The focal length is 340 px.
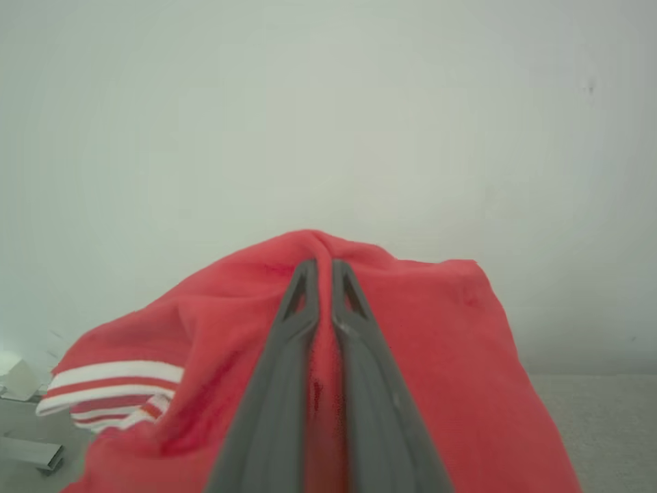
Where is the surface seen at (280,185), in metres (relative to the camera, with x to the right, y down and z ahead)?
(-0.057, -0.075, 0.401)

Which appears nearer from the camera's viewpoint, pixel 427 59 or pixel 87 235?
pixel 427 59

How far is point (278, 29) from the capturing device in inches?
12.90

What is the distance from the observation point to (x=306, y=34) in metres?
0.33

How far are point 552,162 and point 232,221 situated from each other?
374mm

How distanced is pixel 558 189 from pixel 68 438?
37.70 inches

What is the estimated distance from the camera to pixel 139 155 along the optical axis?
403 mm

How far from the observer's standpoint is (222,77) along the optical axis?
35.3 centimetres

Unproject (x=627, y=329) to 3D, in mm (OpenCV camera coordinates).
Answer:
(401, 112, 443)

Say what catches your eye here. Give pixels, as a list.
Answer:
- red garment [453,342]

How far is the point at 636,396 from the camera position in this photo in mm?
283

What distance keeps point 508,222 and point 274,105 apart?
29.7 cm

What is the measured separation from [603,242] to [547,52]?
225mm

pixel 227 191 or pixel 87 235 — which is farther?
pixel 87 235

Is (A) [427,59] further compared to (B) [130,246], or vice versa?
(B) [130,246]

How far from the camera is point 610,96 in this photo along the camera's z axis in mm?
323

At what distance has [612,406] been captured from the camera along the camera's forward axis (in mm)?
276

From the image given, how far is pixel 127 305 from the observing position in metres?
0.52
